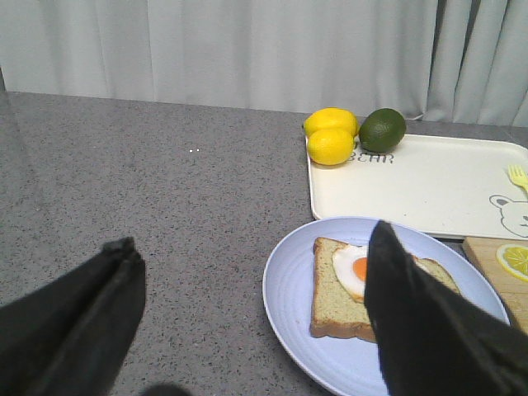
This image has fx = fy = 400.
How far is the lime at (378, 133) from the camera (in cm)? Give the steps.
True span ≈ 7.7 cm
Opposite edges: (364, 148), (399, 113)
Apparent span = √((399 − 364)² + (148 − 113)²) = 49 px
Depth = focal length × true span ÷ apparent span = 400 × 7.7 ÷ 49 = 62.9 cm
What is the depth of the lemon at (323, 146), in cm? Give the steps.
True span ≈ 6.9 cm
Opposite edges: (307, 146), (353, 146)
Apparent span = 353 − 307 = 46 px
Depth = focal length × true span ÷ apparent span = 400 × 6.9 ÷ 46 = 60.0 cm
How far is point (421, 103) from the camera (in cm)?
77.4
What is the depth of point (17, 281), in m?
0.407
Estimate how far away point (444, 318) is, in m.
0.078
